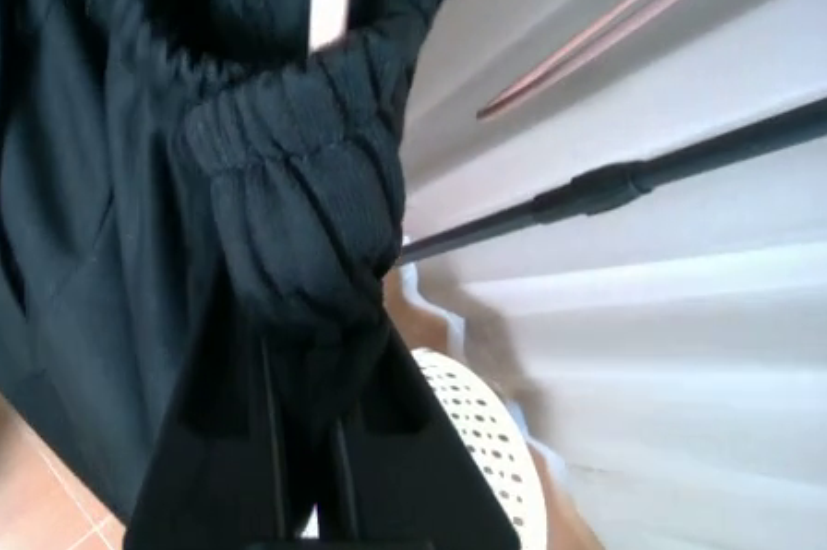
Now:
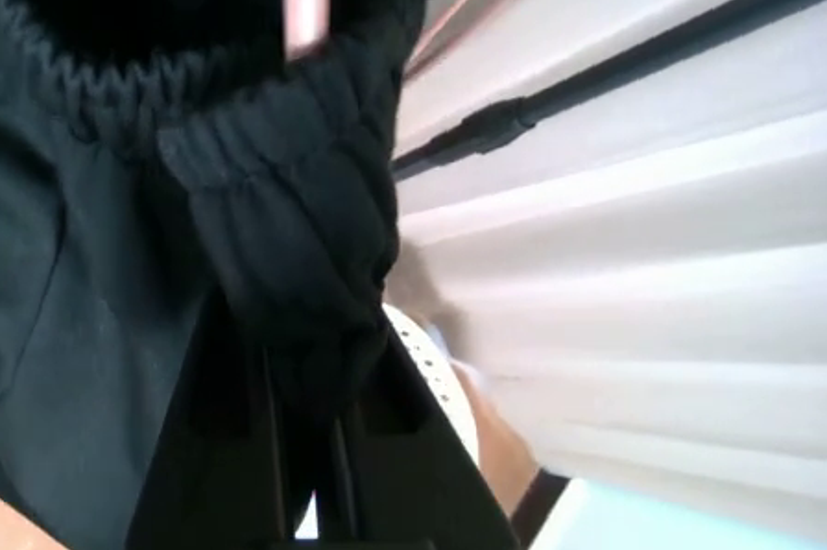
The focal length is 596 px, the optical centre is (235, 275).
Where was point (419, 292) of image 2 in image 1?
[503, 364]
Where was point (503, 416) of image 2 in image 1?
[579, 511]
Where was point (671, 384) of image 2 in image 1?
[783, 507]
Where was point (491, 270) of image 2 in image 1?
[584, 349]
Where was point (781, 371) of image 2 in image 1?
out of view
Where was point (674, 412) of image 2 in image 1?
[786, 541]
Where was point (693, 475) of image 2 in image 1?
out of view
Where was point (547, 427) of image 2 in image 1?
[627, 531]
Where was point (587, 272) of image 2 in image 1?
[693, 365]
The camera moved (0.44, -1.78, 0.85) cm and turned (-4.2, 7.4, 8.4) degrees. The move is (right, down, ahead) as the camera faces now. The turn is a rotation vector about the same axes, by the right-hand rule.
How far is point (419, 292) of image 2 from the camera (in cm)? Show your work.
Same point in image 1: (503, 364)
Lens distortion: small
With the camera's turn undone = (503, 364) rotated by (4.2, -7.4, -8.4) degrees = (420, 284)
Disparity in y = 284 - 292 = -8 px, too small to triangulate
Depth ≈ 127.8 cm
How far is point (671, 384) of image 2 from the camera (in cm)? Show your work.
Same point in image 1: (783, 507)
Lens distortion: too large to triangulate
Depth ≈ 93.8 cm
